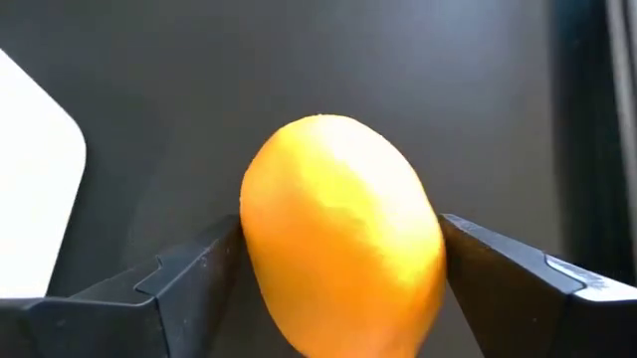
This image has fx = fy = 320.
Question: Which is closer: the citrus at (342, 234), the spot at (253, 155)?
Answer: The citrus at (342, 234) is closer.

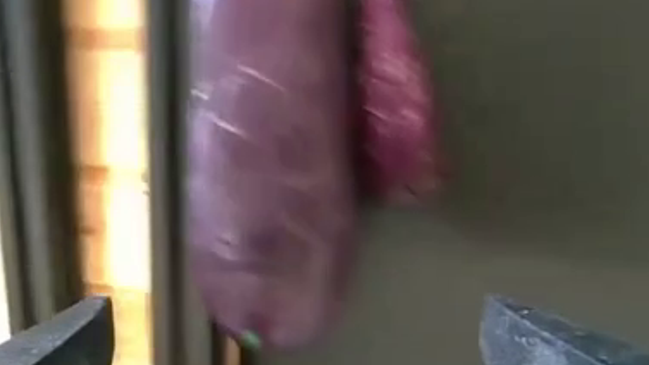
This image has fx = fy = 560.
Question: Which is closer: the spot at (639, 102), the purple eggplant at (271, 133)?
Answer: The purple eggplant at (271, 133) is closer.

